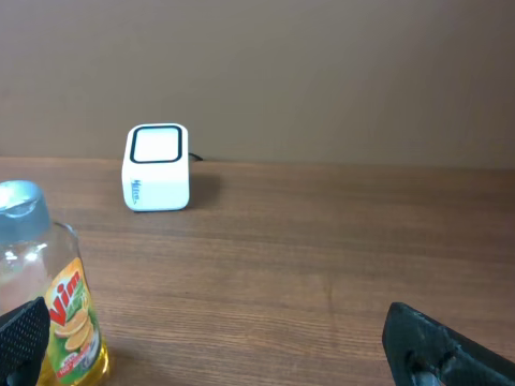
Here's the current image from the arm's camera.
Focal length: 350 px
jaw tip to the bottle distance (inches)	6
